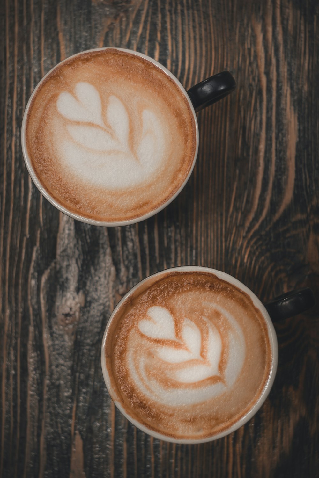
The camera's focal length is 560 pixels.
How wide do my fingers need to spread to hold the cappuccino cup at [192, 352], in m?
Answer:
about 0.092 meters
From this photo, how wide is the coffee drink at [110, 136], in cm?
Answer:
about 9.0 centimeters
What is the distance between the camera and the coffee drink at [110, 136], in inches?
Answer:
about 11.6 inches
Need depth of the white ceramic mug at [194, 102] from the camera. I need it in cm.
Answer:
about 29.5 centimeters
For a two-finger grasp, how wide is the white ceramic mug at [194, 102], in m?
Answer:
about 0.087 meters
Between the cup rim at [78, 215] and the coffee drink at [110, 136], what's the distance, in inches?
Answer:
about 1.8 inches
